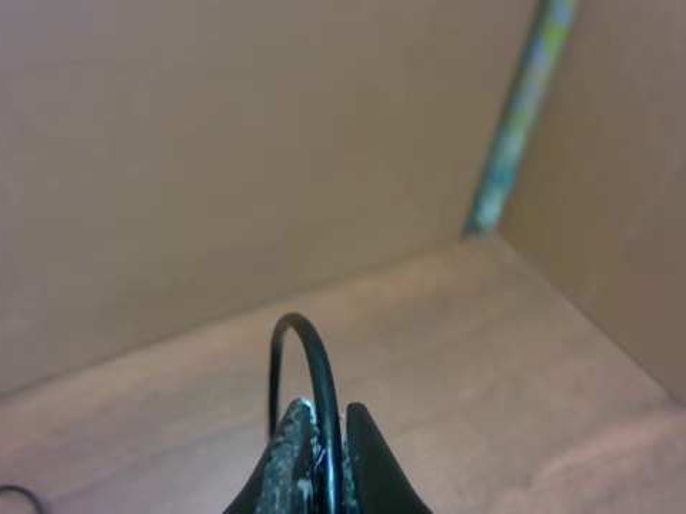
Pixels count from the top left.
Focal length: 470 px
- Find the depth of the point at (489, 144). (Unit: m) Reply in plain English.
- It's about 0.717 m away.
- the depth at the point at (339, 164) (m)? Reply in plain English.
- About 0.600 m.
- Which is more close to camera, the point at (33, 363) or the point at (297, 52)? Reply in plain English.
- The point at (297, 52) is closer to the camera.
- So is the point at (292, 69) further from the camera than 1 m, would you say?
- No.
- How far is the point at (292, 69) from the point at (578, 37) (m)? Reply in plain English.
- About 0.386 m.
- Does the gap between the lens and the point at (578, 37) exceed 1 m?
- No.
- Find the distance between the point at (302, 206) and the camera. (Unit: m) Reply in plain English.
- Maybe 0.617 m.
